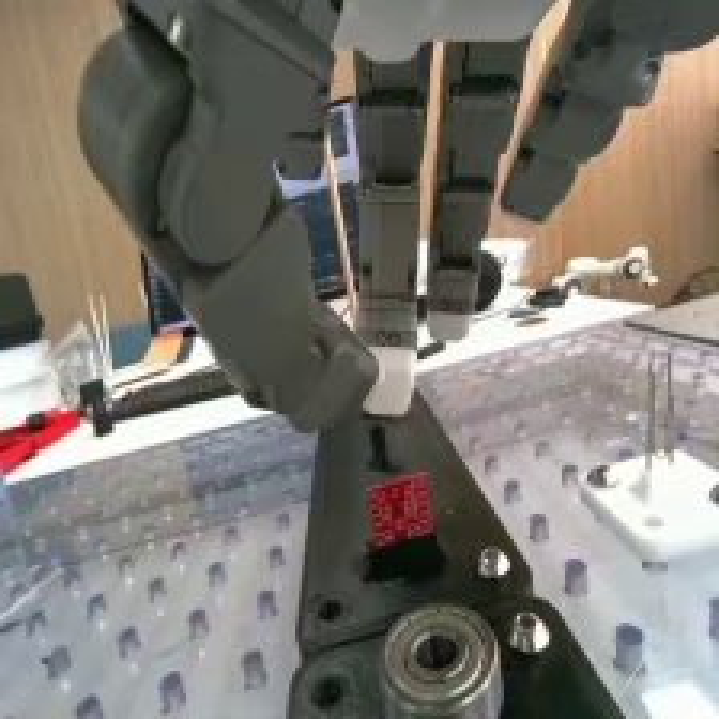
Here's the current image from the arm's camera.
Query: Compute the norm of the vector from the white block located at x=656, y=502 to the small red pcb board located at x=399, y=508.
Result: 8.2 centimeters
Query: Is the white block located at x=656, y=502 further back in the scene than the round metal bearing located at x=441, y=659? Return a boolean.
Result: true
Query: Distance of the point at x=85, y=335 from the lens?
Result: 105.9 centimeters
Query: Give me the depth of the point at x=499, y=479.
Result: 19.0 centimeters
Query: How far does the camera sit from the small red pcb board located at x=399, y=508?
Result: 14.3 centimeters
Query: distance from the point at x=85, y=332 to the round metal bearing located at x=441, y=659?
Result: 119.0 centimeters
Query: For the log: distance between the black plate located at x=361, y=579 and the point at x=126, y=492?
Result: 21.0 centimeters
